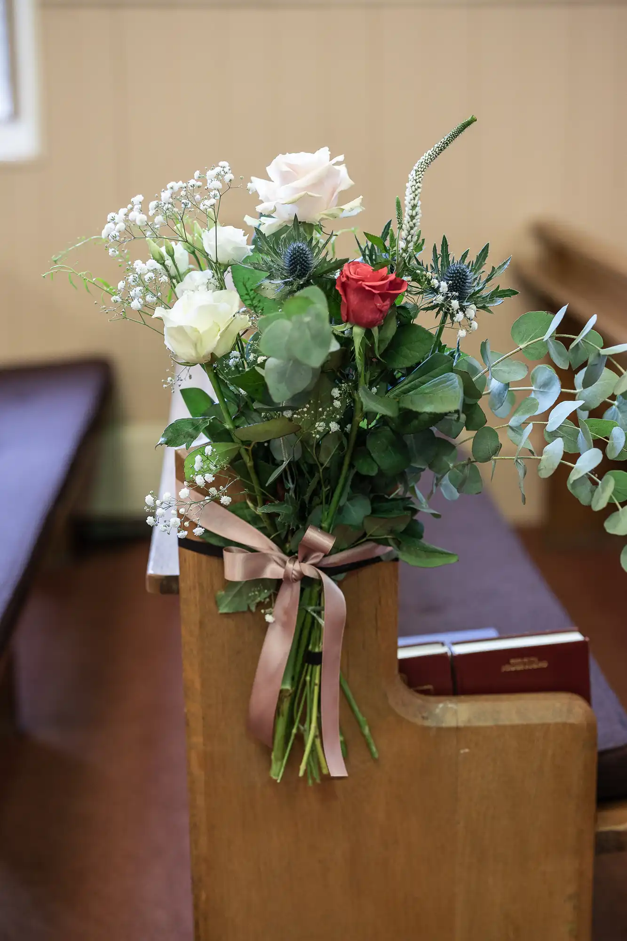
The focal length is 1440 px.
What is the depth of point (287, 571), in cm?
110.2
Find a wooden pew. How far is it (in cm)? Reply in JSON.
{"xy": [395, 817], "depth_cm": 120.8}
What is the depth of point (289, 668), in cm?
113.7
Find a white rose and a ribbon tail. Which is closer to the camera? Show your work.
White rose: pixel (302, 190), depth ≈ 99.8 cm
Ribbon tail: pixel (331, 675), depth ≈ 112.0 cm
Depths: 99.8 < 112.0
Closer: white rose
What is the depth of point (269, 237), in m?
1.028
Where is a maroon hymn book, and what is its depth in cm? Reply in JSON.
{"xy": [523, 664], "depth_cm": 126.7}
